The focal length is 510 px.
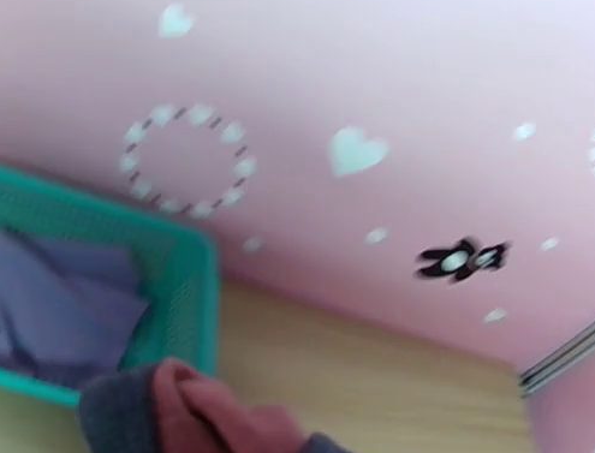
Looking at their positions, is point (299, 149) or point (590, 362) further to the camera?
point (590, 362)

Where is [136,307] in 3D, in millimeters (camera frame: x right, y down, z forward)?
(-196, 97, 592)

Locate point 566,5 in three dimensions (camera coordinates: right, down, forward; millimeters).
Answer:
(303, -251, 464)

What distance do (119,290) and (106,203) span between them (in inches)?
4.22

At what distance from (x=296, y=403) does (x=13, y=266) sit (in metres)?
0.404

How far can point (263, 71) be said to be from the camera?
0.538 metres

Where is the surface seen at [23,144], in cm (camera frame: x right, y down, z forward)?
(-36.0, -11.0, 58.7)

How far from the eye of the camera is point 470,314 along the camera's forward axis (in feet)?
2.736

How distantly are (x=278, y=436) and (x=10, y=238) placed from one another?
55.6 cm

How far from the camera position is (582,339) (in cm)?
88.3

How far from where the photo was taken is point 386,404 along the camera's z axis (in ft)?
2.394

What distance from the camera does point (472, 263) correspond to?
0.747 metres

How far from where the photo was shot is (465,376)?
2.816ft

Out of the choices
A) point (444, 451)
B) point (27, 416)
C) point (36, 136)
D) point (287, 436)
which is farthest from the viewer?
point (444, 451)

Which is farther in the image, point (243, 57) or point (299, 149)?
point (299, 149)

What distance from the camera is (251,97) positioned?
55.9 centimetres

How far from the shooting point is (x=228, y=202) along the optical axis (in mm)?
662

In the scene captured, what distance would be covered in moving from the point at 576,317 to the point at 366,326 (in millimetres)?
430

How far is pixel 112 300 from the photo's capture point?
1.892 feet

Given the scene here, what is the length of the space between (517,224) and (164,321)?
0.513 meters

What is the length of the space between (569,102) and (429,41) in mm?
206

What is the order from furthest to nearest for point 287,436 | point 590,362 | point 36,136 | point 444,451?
1. point 590,362
2. point 444,451
3. point 36,136
4. point 287,436
